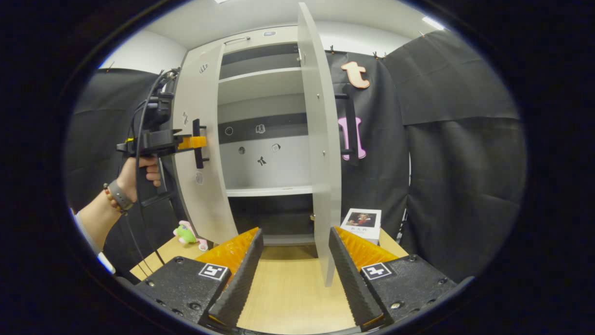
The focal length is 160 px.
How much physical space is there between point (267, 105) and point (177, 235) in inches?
36.36

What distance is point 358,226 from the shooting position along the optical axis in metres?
0.580

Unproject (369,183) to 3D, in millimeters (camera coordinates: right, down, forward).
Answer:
(486, 119, 966)

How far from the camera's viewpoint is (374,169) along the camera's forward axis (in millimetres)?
949

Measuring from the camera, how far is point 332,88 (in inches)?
6.91

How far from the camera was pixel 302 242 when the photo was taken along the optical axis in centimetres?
55.4

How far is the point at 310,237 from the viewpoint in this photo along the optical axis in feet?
1.891

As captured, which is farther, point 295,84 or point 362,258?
point 295,84

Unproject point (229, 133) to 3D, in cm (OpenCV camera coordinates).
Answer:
(-32.4, -18.4, 67.7)

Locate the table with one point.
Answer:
[288, 292]

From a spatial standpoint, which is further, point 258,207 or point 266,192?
point 258,207

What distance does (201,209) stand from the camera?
441 mm

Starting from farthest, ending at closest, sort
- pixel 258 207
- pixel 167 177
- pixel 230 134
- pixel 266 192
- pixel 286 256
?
pixel 167 177 > pixel 258 207 > pixel 230 134 > pixel 286 256 > pixel 266 192

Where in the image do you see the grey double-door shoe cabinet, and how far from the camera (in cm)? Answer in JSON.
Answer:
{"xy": [265, 112], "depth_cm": 65.3}

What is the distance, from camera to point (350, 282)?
65mm

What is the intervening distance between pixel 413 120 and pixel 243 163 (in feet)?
3.509

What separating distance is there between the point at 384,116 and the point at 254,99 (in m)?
0.828

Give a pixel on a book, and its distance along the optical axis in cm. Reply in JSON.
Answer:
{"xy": [362, 222], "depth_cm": 61.0}

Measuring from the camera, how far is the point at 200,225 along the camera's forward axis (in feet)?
1.587

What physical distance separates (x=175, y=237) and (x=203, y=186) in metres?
0.703
